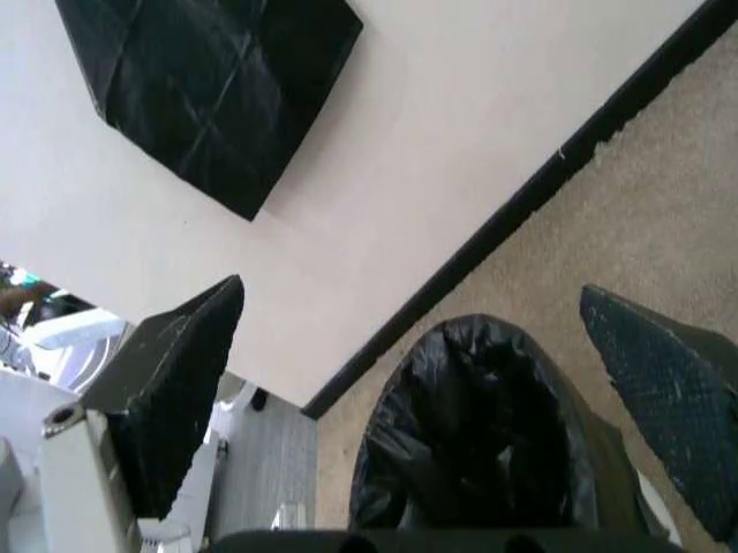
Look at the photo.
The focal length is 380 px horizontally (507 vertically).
closer one? point x=400, y=427 / point x=462, y=52
point x=400, y=427

Tell me the distance between the camera and point x=517, y=400. Use millimeters. No need to be exact.
363

How far off is point x=290, y=452 from point x=400, y=427? Use millimeters. No need to be exact.
792

Straight-line distance, point x=462, y=52 to point x=517, y=400? Use millimeters. No need to be exact.
374

Do you think point x=333, y=336 or point x=564, y=263 is closer to the camera?
point x=564, y=263

I want to know how far point x=290, y=452 is from the camera. Use millimeters. No need to be exact.
1120

Tell me if point x=507, y=364 is beyond 700 mm from the camera.
no

